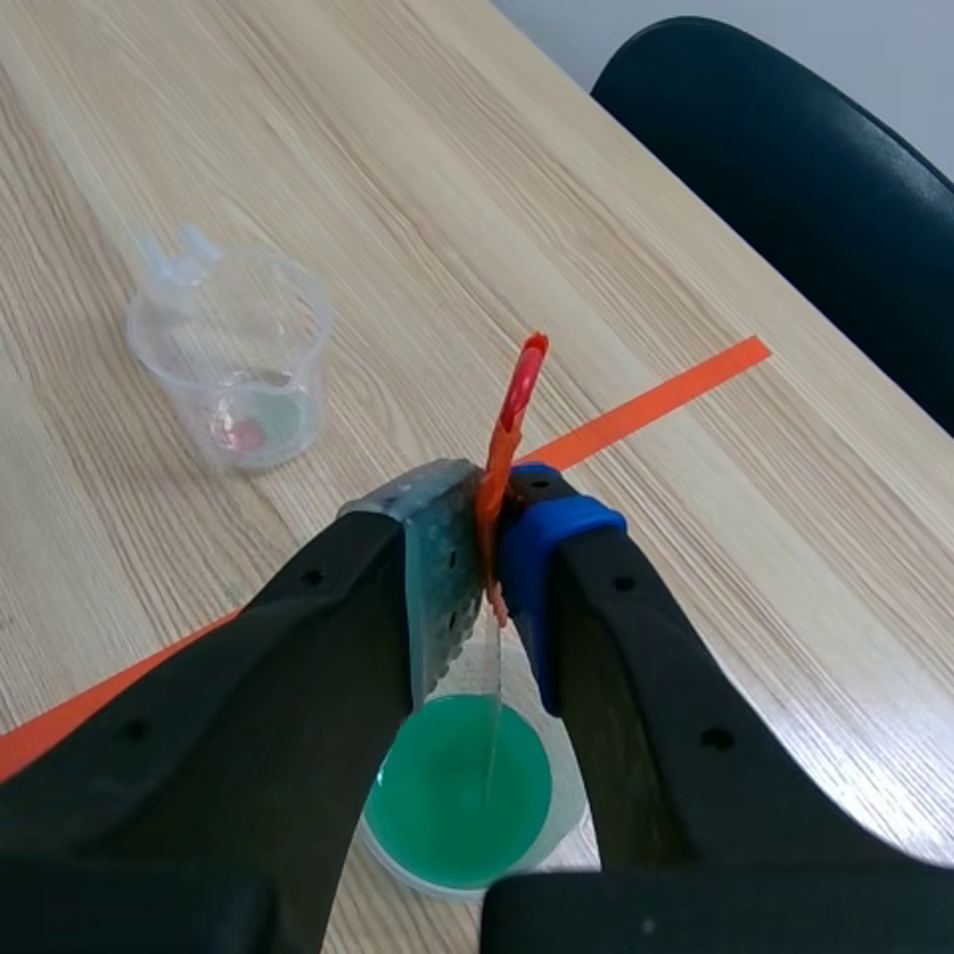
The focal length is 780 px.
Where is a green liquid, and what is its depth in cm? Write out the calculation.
Pixel: (458, 835)
Edges: (421, 878), (505, 709)
Size in the image = sqrt((505 - 421)**2 + (878 - 709)**2) = 189 px
Real size ~ 7.8 cm
Depth = focal length * real size / size in the image = 780 * 7.8 / 189 = 32.2 cm
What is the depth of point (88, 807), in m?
0.056
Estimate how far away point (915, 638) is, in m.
0.445
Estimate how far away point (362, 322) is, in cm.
49.3
